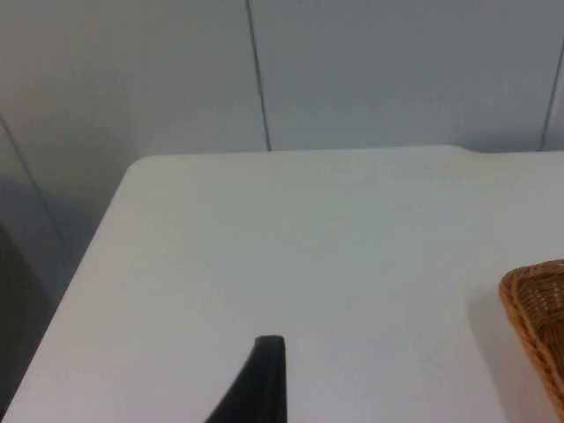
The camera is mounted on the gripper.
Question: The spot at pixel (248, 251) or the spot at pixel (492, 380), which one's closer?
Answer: The spot at pixel (492, 380).

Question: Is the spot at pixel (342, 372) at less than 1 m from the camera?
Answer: Yep.

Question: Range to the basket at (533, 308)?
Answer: 0.529 m.

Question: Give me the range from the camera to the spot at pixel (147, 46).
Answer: 0.779 m.

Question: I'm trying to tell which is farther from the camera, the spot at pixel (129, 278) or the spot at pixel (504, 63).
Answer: The spot at pixel (504, 63).

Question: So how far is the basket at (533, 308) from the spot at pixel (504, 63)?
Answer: 0.378 m.

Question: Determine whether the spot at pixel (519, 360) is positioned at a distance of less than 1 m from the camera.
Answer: Yep.

